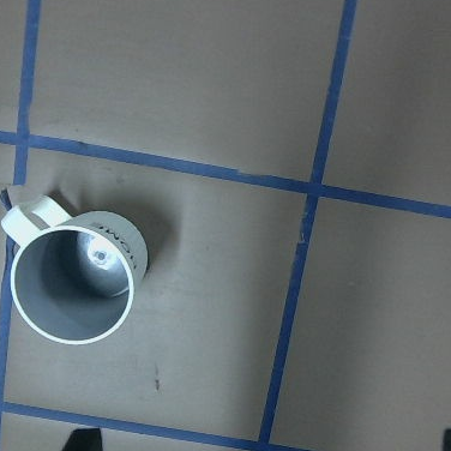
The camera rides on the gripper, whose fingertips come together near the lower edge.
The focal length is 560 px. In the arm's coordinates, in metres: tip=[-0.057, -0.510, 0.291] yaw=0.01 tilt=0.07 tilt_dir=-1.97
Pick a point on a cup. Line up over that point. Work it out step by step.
Cup: pixel (79, 265)
Going straight down, the gripper lands at: (253, 246)
Offset right in the image ≈ -0.145 m
Offset up in the image ≈ -0.013 m
Image right, in the arm's axes = (cos(yaw), sin(yaw)) = (cos(0.01), sin(0.01)) = (1.000, 0.010)
Image up, in the arm's axes = (-sin(yaw), cos(yaw)) = (-0.010, 1.000)
Move = offset right × image right + offset up × image up = -0.145 × (1.000, 0.010) + (-0.013) × (-0.010, 1.000) = (-0.145, -0.014) m
Goal = tip + move = (-0.057, -0.510) + (-0.145, -0.014) = (-0.202, -0.524) m
Distance to move = √((-0.145)² + (-0.014)²) = 0.146 m
Lined up already (within 0.02 m)? 0.146 ≥ 0.02, so no
